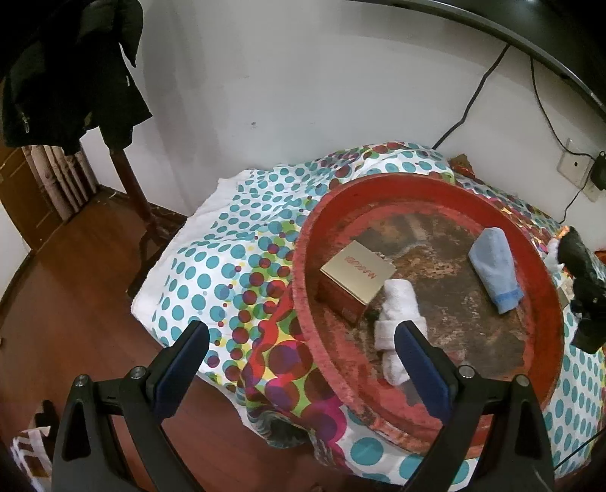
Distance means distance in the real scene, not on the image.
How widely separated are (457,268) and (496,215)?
4.91 inches

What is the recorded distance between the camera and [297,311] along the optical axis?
0.511ft

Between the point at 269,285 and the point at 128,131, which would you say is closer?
the point at 269,285

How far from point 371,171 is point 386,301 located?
0.233m

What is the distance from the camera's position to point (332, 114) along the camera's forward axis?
44.1cm

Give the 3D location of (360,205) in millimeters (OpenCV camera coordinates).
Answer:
(74, -65, 283)

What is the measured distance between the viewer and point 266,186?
1.809ft

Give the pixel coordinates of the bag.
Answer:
[575, 253]

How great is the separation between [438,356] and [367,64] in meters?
0.486

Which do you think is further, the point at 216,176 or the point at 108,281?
the point at 108,281

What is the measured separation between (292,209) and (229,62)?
0.438 m

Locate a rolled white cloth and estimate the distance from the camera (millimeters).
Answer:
(397,306), 146 millimeters

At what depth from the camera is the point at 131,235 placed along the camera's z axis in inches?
45.37

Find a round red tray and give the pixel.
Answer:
(545, 288)

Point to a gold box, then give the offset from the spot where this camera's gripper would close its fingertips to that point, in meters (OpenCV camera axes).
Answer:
[355,272], offset (0.040, -0.023, 0.038)

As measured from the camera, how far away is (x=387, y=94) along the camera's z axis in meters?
0.354

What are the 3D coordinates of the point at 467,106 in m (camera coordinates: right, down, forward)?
(0.306, -0.279, 0.282)

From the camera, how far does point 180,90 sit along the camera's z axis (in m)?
0.524

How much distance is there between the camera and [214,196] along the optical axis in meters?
0.560

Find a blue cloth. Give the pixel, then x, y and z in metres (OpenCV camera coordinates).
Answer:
(492, 268), at (0.207, 0.013, 0.192)

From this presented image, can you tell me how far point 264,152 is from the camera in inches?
23.46
